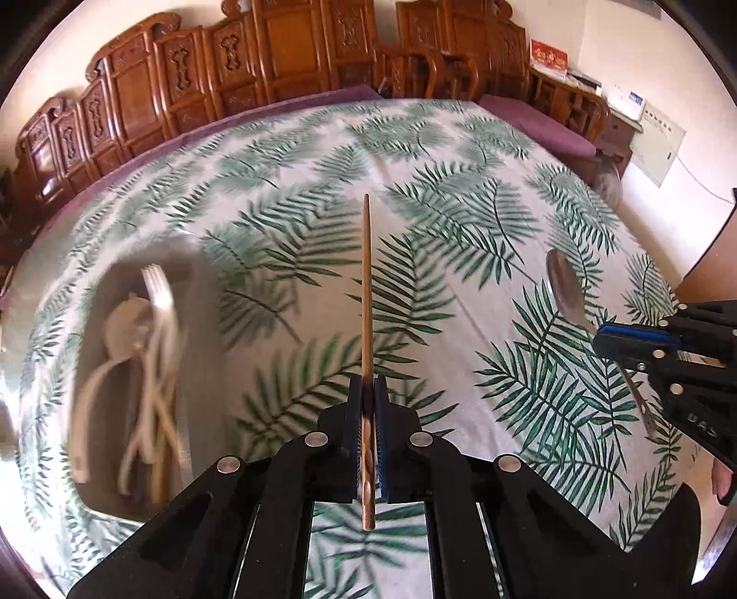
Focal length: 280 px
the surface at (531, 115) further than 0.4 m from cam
Yes.

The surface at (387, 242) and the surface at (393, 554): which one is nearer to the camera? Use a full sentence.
Between the surface at (393, 554) and the surface at (387, 242), the nearer to the camera turns out to be the surface at (393, 554).

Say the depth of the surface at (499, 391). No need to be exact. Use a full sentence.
Seen from the camera, the surface at (499, 391) lies at a depth of 0.17 m.

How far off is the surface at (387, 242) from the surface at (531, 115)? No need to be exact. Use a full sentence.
The surface at (387, 242) lies at a distance from the surface at (531, 115) of about 1.12 m.

